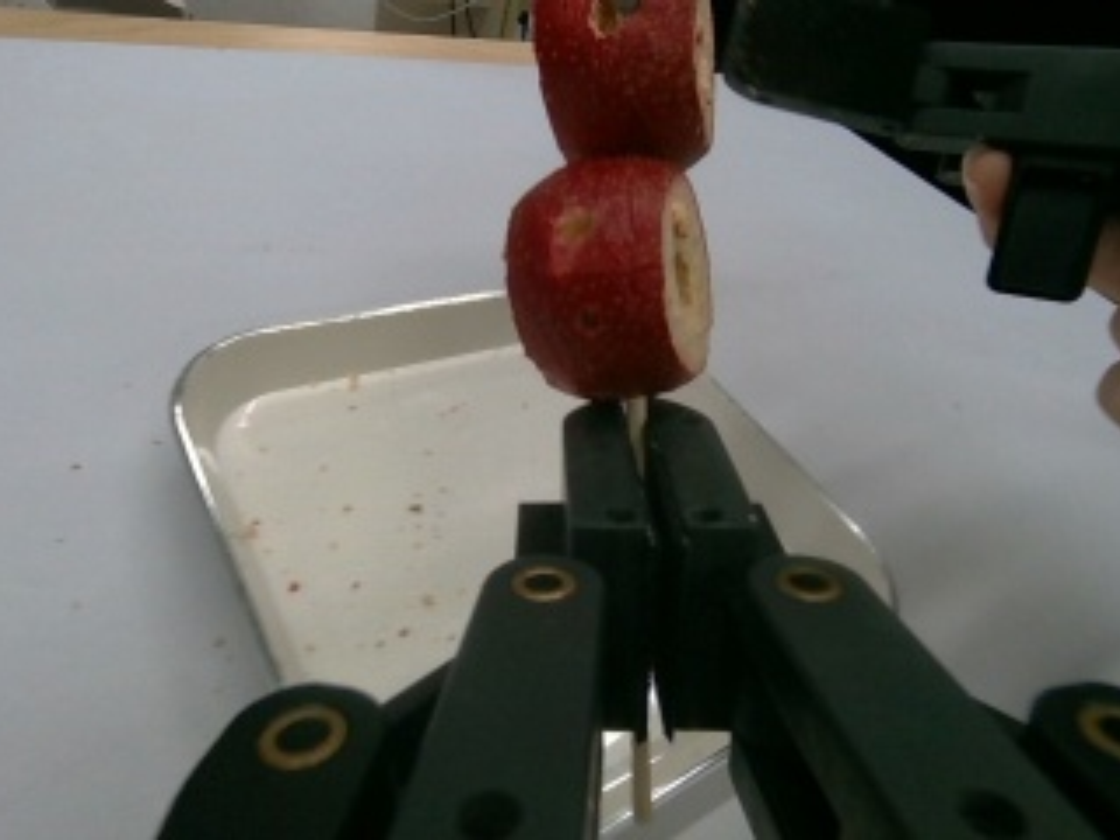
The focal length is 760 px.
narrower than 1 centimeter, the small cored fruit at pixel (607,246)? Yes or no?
no

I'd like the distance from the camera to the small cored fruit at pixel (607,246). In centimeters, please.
8.7

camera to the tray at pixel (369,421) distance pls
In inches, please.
8.4

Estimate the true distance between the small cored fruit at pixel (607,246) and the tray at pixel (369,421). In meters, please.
0.140

